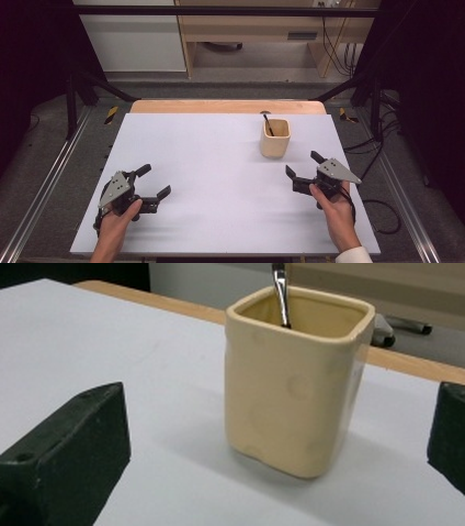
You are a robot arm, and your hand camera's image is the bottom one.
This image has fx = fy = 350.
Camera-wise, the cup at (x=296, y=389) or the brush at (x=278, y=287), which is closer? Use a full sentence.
Of the two, the cup at (x=296, y=389) and the brush at (x=278, y=287), the one nearest the camera is the cup.
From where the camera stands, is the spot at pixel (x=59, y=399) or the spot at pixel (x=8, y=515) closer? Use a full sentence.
When the spot at pixel (x=59, y=399) and the spot at pixel (x=8, y=515) are compared by distance to the camera, the closer is the spot at pixel (x=8, y=515).
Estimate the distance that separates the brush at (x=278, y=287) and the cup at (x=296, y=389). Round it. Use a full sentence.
The 3D distance between the brush at (x=278, y=287) and the cup at (x=296, y=389) comes to 0.09 m.
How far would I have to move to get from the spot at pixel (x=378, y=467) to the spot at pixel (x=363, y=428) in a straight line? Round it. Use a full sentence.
The direct distance between the spot at pixel (x=378, y=467) and the spot at pixel (x=363, y=428) works out to 0.05 m.
